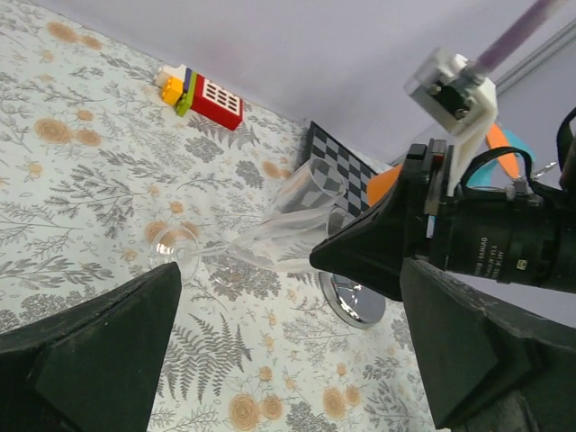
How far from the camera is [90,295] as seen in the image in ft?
1.32

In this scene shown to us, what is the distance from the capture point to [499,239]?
21.8 cm

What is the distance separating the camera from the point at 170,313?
13.7cm

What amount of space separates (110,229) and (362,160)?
2.138ft

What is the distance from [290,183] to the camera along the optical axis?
1.402 ft

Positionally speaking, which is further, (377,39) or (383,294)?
(377,39)

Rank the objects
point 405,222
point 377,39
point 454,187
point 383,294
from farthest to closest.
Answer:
point 377,39 > point 383,294 > point 405,222 > point 454,187

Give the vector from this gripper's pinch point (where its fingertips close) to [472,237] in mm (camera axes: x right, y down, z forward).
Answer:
(107, -8, 74)

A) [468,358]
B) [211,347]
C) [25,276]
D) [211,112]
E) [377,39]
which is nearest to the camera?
[468,358]

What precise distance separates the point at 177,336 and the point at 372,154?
2.629 ft

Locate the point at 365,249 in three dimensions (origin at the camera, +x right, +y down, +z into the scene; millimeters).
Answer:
(55, 24, 272)

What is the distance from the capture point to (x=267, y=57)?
75.9 centimetres

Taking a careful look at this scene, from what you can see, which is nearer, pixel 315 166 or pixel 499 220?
pixel 499 220

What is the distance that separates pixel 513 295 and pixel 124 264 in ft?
2.64

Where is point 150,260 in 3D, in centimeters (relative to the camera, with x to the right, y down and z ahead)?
(-16.5, 5.4, 47.0)

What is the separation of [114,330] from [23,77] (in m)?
0.54

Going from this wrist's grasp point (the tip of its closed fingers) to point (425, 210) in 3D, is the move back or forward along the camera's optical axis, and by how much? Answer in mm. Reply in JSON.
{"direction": "forward", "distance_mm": 62}

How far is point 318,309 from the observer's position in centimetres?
60.5

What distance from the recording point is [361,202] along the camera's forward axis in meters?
0.83

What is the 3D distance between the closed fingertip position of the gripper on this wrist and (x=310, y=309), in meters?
0.46

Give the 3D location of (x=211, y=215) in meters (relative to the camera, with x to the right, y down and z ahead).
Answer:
(-0.113, -0.001, 0.572)

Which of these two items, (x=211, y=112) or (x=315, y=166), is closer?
(x=315, y=166)

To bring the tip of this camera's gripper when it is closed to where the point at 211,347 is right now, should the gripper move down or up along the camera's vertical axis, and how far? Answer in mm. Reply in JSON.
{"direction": "down", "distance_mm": 135}

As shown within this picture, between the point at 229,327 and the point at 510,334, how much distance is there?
1.462 ft

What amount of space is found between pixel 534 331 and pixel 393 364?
0.63 meters

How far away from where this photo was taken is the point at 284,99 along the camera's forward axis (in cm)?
85.6

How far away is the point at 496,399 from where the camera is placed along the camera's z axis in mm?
79
